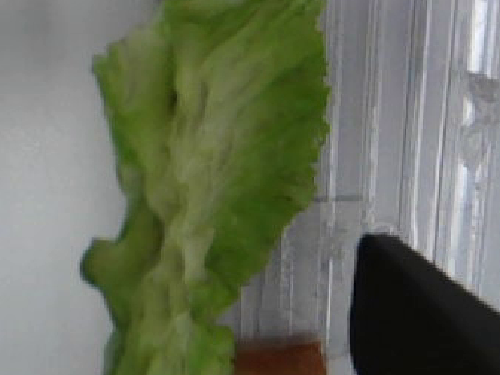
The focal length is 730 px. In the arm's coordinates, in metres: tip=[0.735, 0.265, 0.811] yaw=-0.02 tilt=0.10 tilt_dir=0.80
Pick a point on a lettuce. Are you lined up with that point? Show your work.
Lettuce: at (213, 91)
Where the gripper would land: (161, 289)
Offset right in the image ≈ 0.015 m
Offset up in the image ≈ 0.020 m
Image right, in the arm's axes = (cos(yaw), sin(yaw)) = (cos(-0.02), sin(-0.02)) = (1.000, -0.020)
Image up, in the arm's axes = (-sin(yaw), cos(yaw)) = (0.020, 1.000)
Move = offset right × image right + offset up × image up = 0.015 × (1.000, -0.020) + 0.020 × (0.020, 1.000) = (0.015, 0.020) m
Target = tip + move = (0.735, 0.265) + (0.015, 0.020) = (0.750, 0.285) m
Distance to move = √(0.015² + 0.020²) = 0.025 m
Lined up (within 0.02 m)? 0.025 ≥ 0.02, so no
